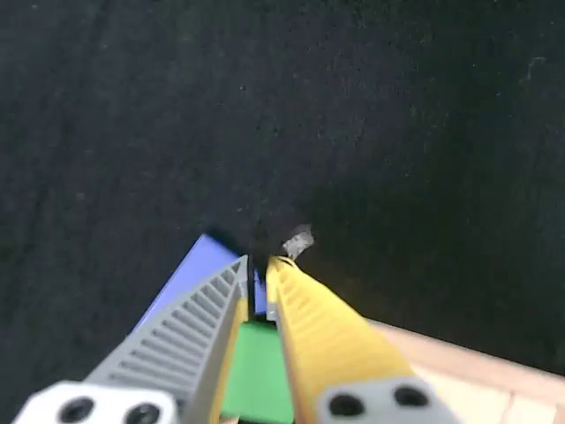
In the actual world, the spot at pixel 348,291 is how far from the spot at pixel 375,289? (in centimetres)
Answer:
1.1 cm
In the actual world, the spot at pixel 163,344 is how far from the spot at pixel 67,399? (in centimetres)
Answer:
2.2 cm
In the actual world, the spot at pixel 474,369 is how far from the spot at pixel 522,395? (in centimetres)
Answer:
2.6 cm
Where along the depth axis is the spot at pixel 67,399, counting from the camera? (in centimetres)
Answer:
7.1 cm
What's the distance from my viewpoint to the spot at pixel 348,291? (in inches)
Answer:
6.3 in
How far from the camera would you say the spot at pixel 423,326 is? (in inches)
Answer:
6.4 in
